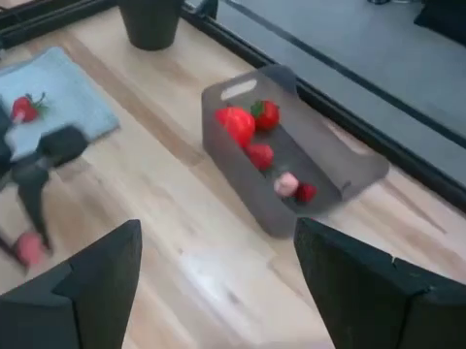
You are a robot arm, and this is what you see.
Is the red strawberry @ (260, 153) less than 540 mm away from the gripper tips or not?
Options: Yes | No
Yes
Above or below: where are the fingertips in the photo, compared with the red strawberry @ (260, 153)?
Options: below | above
below
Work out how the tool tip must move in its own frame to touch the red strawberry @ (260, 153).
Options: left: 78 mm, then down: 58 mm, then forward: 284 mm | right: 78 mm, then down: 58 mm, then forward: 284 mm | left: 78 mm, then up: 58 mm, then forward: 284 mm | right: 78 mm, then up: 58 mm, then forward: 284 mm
right: 78 mm, then down: 58 mm, then forward: 284 mm
